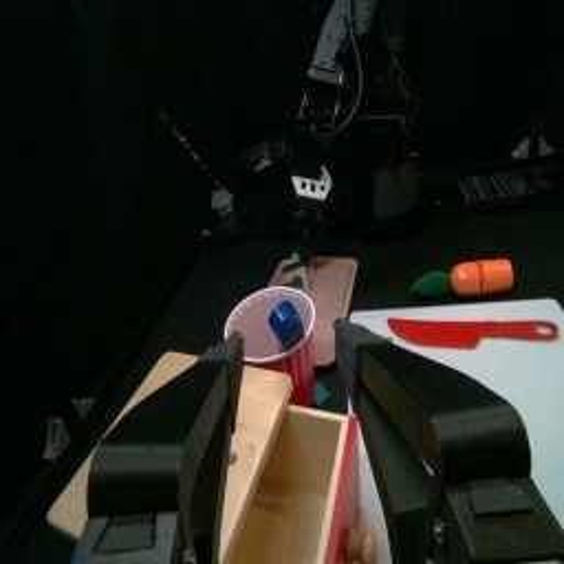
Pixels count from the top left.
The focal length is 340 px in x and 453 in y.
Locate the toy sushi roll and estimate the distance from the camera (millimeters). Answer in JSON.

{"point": null, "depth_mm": null}

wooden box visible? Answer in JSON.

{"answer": true}

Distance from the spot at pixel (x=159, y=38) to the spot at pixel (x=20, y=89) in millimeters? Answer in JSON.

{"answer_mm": 317}

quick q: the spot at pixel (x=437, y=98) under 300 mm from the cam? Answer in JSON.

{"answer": false}

